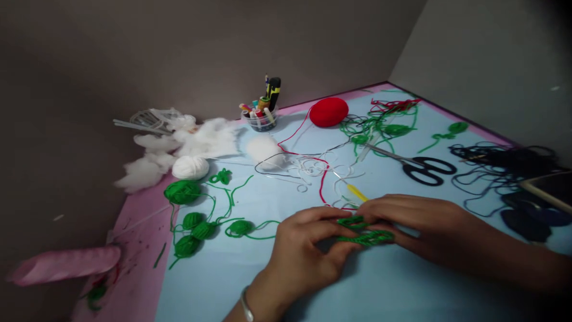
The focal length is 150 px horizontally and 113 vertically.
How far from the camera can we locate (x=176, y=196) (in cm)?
25.9

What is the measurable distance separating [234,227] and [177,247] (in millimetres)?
103

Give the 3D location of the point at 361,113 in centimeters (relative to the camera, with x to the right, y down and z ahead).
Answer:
(18.4, -15.8, 41.7)

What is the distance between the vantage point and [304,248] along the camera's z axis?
161 mm

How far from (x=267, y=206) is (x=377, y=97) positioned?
0.459 metres

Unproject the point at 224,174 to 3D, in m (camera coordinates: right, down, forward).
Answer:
(-0.140, 0.040, 0.325)

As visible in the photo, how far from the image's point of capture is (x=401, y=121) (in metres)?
0.389

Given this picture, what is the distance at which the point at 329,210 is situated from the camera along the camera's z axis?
20.6cm

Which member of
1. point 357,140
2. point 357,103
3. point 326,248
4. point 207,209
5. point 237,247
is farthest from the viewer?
point 357,103

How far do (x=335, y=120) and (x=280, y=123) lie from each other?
14.4 cm

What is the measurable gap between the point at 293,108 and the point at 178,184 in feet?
1.368

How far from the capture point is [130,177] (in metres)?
0.295

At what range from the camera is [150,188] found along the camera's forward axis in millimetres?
342

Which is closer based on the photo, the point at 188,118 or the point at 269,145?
the point at 269,145

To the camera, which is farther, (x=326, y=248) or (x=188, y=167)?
(x=188, y=167)

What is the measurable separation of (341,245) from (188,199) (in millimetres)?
267

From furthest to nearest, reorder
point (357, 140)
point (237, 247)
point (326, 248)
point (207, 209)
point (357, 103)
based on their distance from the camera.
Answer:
point (357, 103) → point (357, 140) → point (207, 209) → point (237, 247) → point (326, 248)

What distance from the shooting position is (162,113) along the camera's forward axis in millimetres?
341

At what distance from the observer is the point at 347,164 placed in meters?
0.323

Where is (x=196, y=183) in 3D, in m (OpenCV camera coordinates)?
(-0.212, 0.072, 0.330)

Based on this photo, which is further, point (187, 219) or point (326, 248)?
point (187, 219)

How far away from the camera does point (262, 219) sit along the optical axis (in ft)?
0.890

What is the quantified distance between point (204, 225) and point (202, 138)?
264mm
